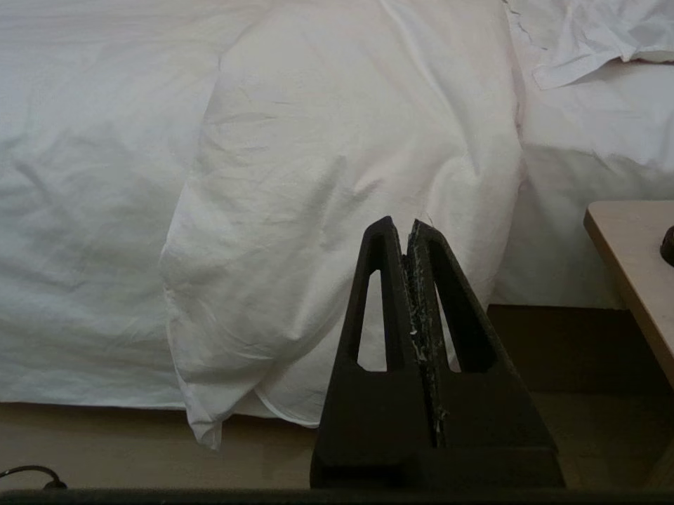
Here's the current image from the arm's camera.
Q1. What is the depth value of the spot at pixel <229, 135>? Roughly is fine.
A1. It's about 45 centimetres away.

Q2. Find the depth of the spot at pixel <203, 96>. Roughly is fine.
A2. I'd say 55 centimetres.

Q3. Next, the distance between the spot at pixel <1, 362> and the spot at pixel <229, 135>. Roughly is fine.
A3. I get 50 centimetres.

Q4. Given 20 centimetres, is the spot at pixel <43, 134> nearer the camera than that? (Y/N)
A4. N.

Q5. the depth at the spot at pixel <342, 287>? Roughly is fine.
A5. Approximately 44 centimetres.

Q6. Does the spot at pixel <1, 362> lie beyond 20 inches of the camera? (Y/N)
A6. Y.

